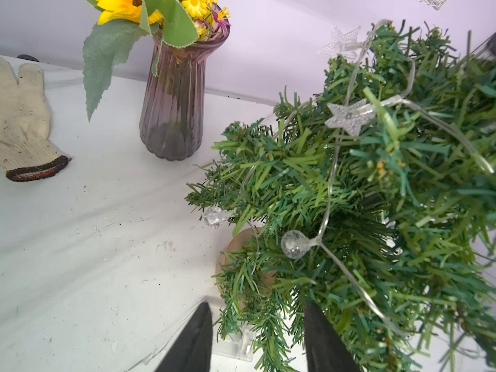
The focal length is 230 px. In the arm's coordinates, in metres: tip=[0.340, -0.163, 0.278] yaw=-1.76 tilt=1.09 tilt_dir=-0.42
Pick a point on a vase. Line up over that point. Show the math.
Vase: at (173, 104)
Spot straight below the gripper: (183, 335)
Gap right in the image ~ -0.071 m
Gap up in the image ~ 0.245 m
Image right, in the arm's axes = (cos(yaw), sin(yaw)) = (cos(-1.76), sin(-1.76)) = (-0.188, -0.982)
Image up, in the arm's axes = (-sin(yaw), cos(yaw)) = (0.982, -0.188)
Move = gap right * image right + gap up * image up = -0.071 * (-0.188, -0.982) + 0.245 * (0.982, -0.188) = (0.254, 0.024) m
Goal = tip + move = (0.340, -0.163) + (0.254, 0.024) = (0.594, -0.139) m
Length of the move = sqrt(0.254**2 + 0.024**2) = 0.255 m
Lined up before moving (within 0.02 m)? 0.255 >= 0.02, so no
